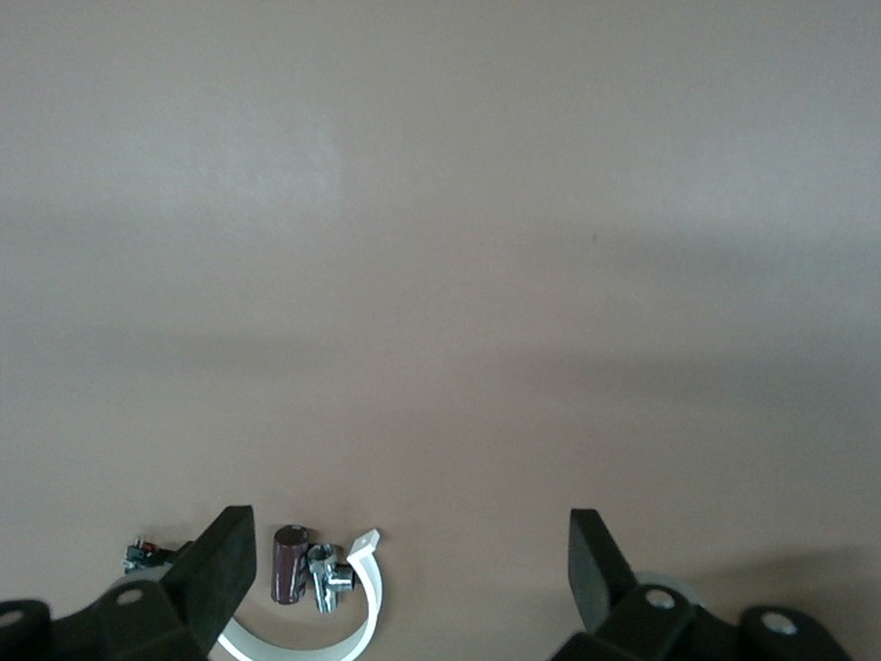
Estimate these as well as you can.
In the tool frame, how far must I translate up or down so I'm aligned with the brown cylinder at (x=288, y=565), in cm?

15.7 cm down.

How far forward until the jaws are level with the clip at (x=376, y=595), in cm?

28.4 cm.

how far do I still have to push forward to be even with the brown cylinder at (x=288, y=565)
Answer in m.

0.274 m.

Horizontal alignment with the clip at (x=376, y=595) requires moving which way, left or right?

Left.

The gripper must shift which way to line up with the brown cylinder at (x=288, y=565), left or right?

Left.

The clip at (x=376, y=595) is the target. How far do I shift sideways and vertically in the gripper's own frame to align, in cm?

5.0 cm left, then 19.0 cm down.

